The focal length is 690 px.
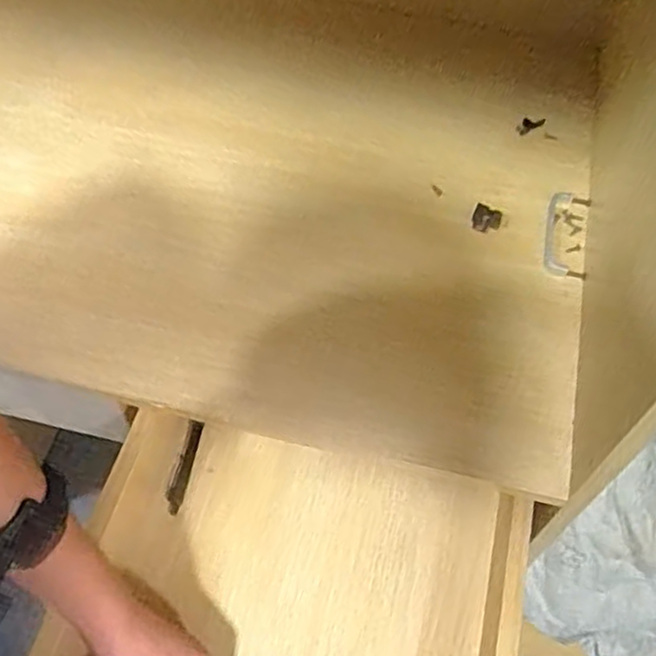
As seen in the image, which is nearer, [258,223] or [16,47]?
[258,223]

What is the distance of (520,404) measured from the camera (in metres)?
0.559

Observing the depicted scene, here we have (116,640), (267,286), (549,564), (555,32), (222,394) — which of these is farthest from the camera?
(549,564)

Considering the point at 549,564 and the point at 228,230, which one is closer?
the point at 228,230

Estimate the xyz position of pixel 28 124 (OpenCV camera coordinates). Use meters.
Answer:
(-0.312, -0.212, 0.744)

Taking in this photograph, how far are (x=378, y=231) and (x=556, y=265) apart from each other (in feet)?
0.563

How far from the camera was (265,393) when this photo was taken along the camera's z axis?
56.4 centimetres

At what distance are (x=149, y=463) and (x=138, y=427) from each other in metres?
0.037

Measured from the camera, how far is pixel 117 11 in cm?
87.3

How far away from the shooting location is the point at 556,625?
94.5cm

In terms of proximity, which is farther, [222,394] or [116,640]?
[222,394]

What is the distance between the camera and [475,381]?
0.575 m

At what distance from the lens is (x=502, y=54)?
911mm

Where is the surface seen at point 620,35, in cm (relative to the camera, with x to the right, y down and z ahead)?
(32.0, -32.0, 74.9)

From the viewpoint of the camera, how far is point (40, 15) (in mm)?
858

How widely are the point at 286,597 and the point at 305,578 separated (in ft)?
0.074

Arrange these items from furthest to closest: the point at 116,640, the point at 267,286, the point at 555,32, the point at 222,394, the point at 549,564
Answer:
the point at 549,564
the point at 555,32
the point at 267,286
the point at 222,394
the point at 116,640

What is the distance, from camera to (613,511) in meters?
0.834

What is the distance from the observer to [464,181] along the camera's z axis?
27.23 inches

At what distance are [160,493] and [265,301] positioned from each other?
209 millimetres

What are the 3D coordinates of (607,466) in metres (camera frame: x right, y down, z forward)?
(0.193, 0.095, 0.465)

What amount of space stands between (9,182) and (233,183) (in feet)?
0.711

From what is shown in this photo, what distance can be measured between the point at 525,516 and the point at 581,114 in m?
0.443
